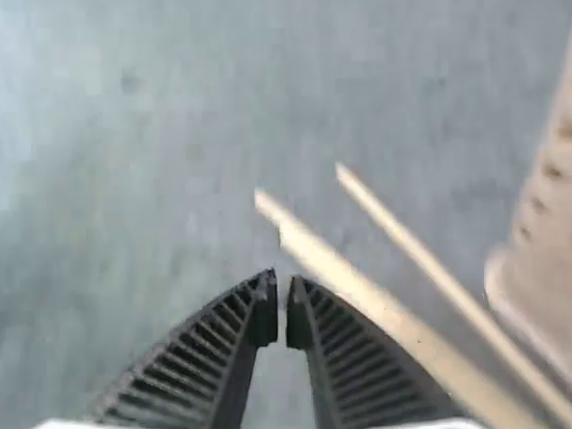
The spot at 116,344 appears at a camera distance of 212 millimeters.
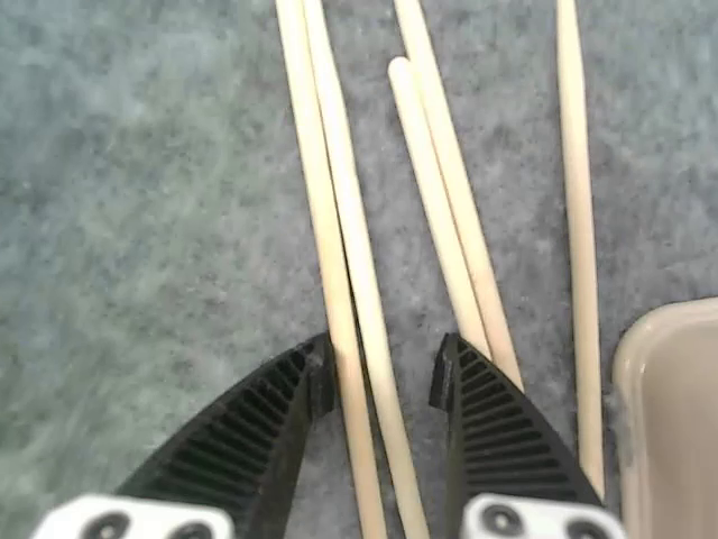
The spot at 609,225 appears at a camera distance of 143 millimeters.
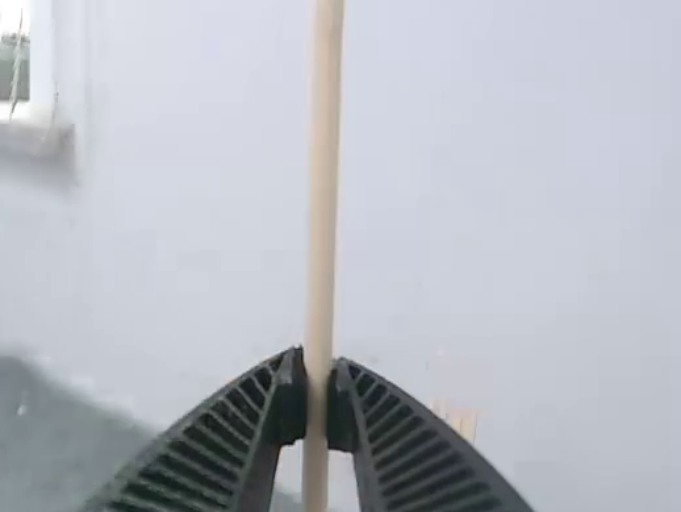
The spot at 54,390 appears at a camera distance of 598 millimeters.
